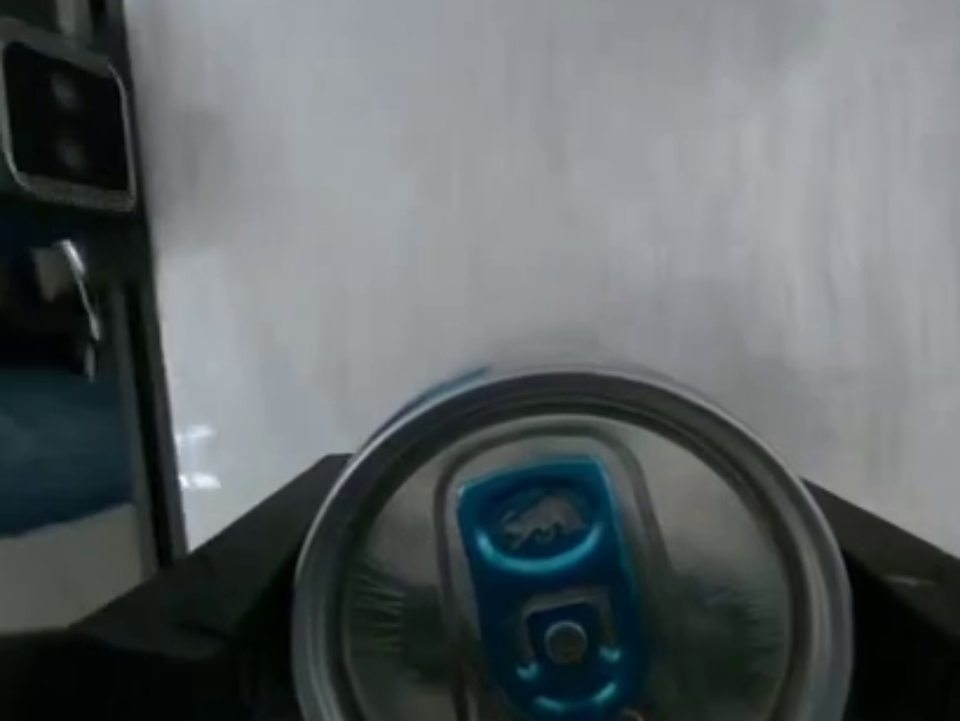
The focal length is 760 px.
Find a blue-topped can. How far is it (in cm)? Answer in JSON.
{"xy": [573, 590], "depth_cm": 6.9}
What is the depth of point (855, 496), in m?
0.197
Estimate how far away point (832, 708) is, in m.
0.071
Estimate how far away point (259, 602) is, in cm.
6.4
